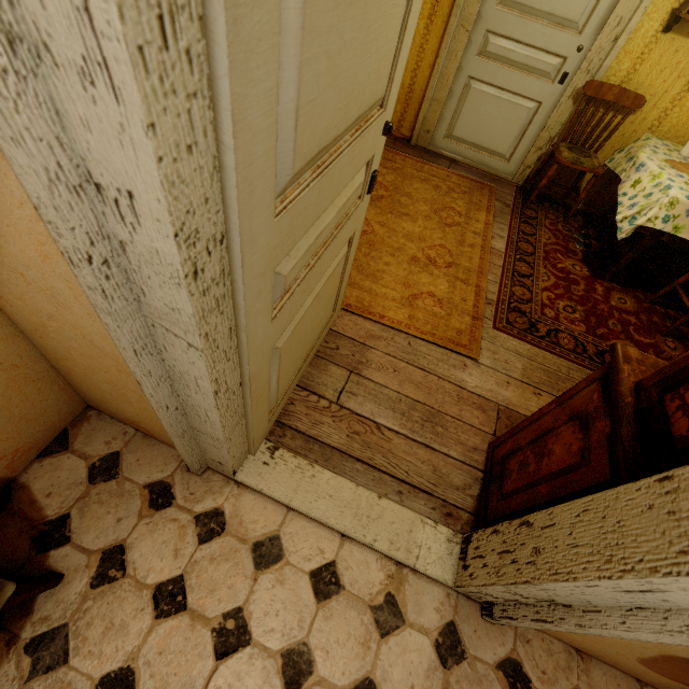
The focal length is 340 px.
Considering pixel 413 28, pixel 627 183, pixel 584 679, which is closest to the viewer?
pixel 413 28

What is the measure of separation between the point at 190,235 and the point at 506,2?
4304 mm

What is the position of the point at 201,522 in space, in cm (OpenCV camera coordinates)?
(-63, 78, 151)

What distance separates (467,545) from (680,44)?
4.36m

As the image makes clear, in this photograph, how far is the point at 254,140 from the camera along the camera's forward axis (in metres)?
0.57

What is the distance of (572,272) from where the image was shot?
10.5 feet

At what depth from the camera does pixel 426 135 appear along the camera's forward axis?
411 cm

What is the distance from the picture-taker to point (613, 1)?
2926mm

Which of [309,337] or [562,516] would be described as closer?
[562,516]

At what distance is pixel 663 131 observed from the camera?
3.34 meters

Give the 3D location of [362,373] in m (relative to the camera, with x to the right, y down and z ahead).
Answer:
(0.11, 0.18, 2.13)

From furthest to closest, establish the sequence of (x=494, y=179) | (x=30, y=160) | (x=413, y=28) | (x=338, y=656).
(x=494, y=179)
(x=338, y=656)
(x=413, y=28)
(x=30, y=160)

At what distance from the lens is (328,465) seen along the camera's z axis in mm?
1763

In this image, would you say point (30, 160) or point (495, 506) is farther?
point (495, 506)

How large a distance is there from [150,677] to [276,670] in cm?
44

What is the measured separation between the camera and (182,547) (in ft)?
4.76

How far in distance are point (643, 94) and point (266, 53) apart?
173 inches

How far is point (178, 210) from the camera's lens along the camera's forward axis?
0.52 m

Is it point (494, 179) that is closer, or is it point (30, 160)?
point (30, 160)

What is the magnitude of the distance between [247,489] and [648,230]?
501 cm

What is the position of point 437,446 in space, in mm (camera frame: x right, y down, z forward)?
(524, 572, 1938)

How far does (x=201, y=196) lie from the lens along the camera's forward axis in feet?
1.82

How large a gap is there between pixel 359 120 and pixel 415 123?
12.0ft
